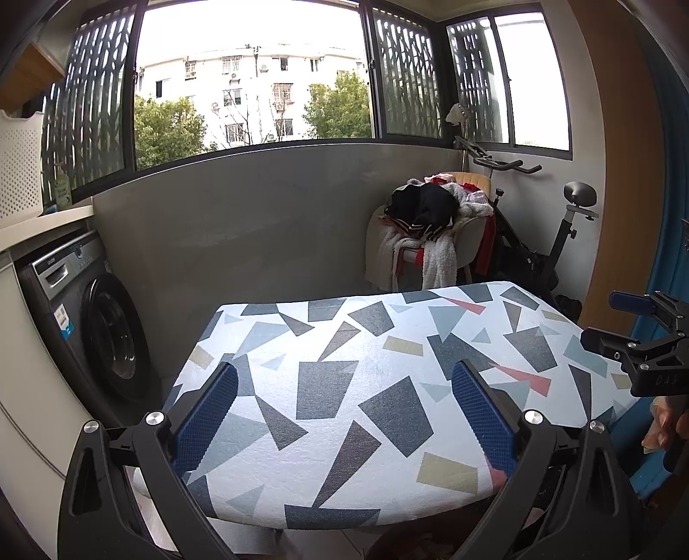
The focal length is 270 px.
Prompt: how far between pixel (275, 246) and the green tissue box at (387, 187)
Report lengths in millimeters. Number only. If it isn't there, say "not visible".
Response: not visible

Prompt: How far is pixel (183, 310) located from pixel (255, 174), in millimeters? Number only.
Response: 723

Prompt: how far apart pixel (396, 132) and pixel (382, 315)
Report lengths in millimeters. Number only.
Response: 1514

